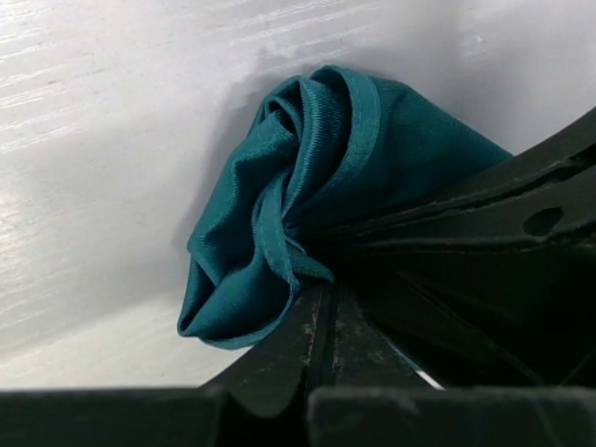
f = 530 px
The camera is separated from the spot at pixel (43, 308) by 15.2 centimeters.
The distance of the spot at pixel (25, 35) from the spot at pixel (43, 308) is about 7.2 centimeters.
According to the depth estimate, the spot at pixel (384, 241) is 13.3 centimeters from the camera.
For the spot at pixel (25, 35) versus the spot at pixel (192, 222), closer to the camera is the spot at pixel (25, 35).
